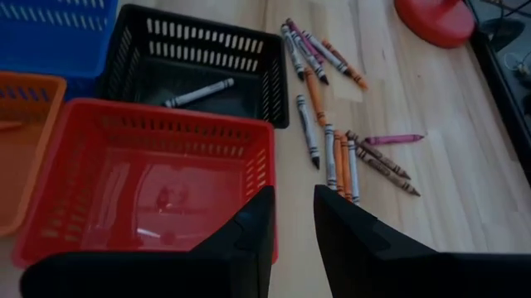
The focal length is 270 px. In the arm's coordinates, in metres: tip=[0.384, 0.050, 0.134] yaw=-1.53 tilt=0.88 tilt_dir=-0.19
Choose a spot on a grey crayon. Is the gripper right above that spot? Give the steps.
Grey crayon: at (301, 99)
Where the gripper would land: (235, 246)
Gap right in the picture: about 0.065 m
Gap up in the picture: about 0.163 m
Picture right, in the arm's axes = (cos(yaw), sin(yaw)) = (cos(-1.53), sin(-1.53)) = (0.041, -0.999)
Picture up, in the arm's axes = (-sin(yaw), cos(yaw)) = (0.999, 0.041)
Move = gap right * picture right + gap up * picture up = 0.065 * (0.041, -0.999) + 0.163 * (0.999, 0.041) = (0.166, -0.058) m
Goal = tip + move = (0.384, 0.050) + (0.166, -0.058) = (0.550, -0.008) m
Distance to move = sqrt(0.166^2 + (-0.058)^2) = 0.176 m
Lined up (within 0.02 m)? 0.176 >= 0.02, so no
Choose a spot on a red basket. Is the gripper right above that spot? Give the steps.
Red basket: at (155, 170)
Where the gripper would land: (235, 246)
Gap right in the picture: about -0.076 m
Gap up in the picture: about 0.061 m
Picture right, in the arm's axes = (cos(yaw), sin(yaw)) = (cos(-1.53), sin(-1.53)) = (0.041, -0.999)
Picture up, in the arm's axes = (-sin(yaw), cos(yaw)) = (0.999, 0.041)
Move = gap right * picture right + gap up * picture up = -0.076 * (0.041, -0.999) + 0.061 * (0.999, 0.041) = (0.058, 0.078) m
Goal = tip + move = (0.384, 0.050) + (0.058, 0.078) = (0.442, 0.128) m
Distance to move = sqrt(0.058^2 + 0.078^2) = 0.097 m
Lined up (within 0.02 m)? 0.097 >= 0.02, so no
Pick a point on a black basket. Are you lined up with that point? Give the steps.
Black basket: at (176, 52)
Where the gripper would land: (235, 246)
Gap right in the picture: about -0.077 m
Gap up in the picture: about 0.188 m
Picture right, in the arm's axes = (cos(yaw), sin(yaw)) = (cos(-1.53), sin(-1.53)) = (0.041, -0.999)
Picture up, in the arm's axes = (-sin(yaw), cos(yaw)) = (0.999, 0.041)
Move = gap right * picture right + gap up * picture up = -0.077 * (0.041, -0.999) + 0.188 * (0.999, 0.041) = (0.185, 0.085) m
Goal = tip + move = (0.384, 0.050) + (0.185, 0.085) = (0.569, 0.135) m
Distance to move = sqrt(0.185^2 + 0.085^2) = 0.204 m
Lined up (within 0.02 m)? 0.204 >= 0.02, so no
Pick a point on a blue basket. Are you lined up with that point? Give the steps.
Blue basket: at (56, 31)
Where the gripper would land: (235, 246)
Gap right in the picture: about -0.195 m
Gap up in the picture: about 0.195 m
Picture right, in the arm's axes = (cos(yaw), sin(yaw)) = (cos(-1.53), sin(-1.53)) = (0.041, -0.999)
Picture up, in the arm's axes = (-sin(yaw), cos(yaw)) = (0.999, 0.041)
Move = gap right * picture right + gap up * picture up = -0.195 * (0.041, -0.999) + 0.195 * (0.999, 0.041) = (0.187, 0.203) m
Goal = tip + move = (0.384, 0.050) + (0.187, 0.203) = (0.571, 0.253) m
Distance to move = sqrt(0.187^2 + 0.203^2) = 0.276 m
Lined up (within 0.02 m)? 0.276 >= 0.02, so no
